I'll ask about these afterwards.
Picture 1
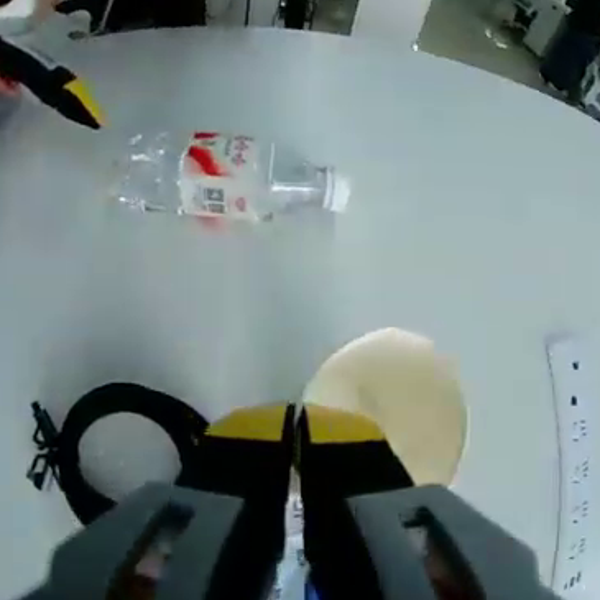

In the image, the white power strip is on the right.
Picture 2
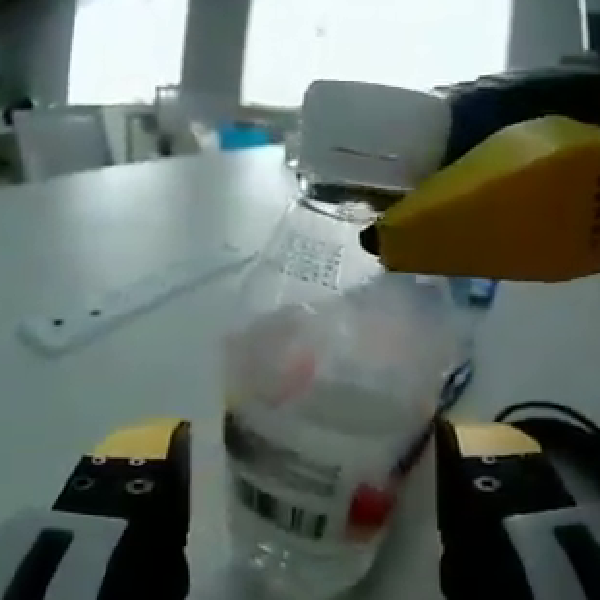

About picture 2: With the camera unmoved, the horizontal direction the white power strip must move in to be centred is right.
